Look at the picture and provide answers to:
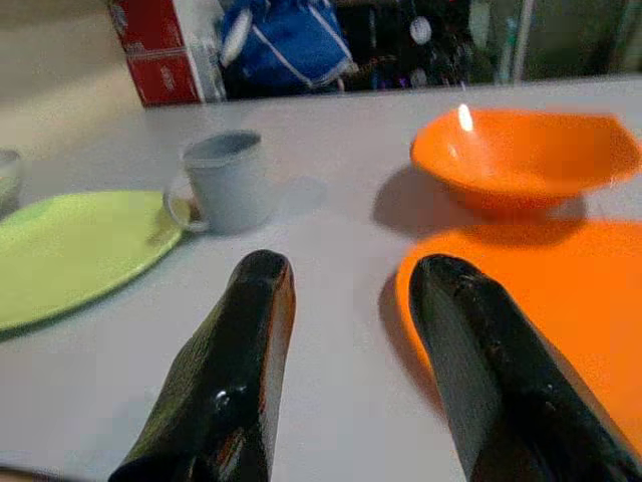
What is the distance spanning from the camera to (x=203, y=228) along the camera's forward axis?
0.378 m

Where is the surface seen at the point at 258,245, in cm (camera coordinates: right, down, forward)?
(-5.5, 0.7, 36.0)

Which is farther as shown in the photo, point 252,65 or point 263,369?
point 252,65

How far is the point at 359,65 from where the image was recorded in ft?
3.032

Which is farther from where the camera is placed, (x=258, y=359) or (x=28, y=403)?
(x=28, y=403)

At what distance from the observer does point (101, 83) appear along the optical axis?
2.640ft

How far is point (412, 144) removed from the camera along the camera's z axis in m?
0.369

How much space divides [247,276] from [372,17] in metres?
1.023

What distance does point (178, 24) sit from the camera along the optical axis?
794mm

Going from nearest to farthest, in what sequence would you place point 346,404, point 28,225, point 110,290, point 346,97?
1. point 346,404
2. point 110,290
3. point 28,225
4. point 346,97

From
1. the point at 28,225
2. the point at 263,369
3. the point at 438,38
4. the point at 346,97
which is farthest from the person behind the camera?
the point at 438,38

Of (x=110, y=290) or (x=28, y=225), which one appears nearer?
(x=110, y=290)

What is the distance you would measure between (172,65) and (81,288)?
2.147 ft

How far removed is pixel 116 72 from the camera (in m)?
0.835

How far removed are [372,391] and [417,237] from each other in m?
0.152

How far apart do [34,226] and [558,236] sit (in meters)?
0.501

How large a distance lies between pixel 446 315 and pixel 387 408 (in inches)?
6.14

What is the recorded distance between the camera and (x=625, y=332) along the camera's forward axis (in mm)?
235

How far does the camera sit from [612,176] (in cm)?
30.6

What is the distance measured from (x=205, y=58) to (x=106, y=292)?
0.654 metres

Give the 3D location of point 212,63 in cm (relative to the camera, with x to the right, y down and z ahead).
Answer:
(-22.5, -36.0, 84.5)

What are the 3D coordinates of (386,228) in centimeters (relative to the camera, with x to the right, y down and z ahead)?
(5.8, -0.8, 35.9)

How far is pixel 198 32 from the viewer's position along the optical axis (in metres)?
0.836
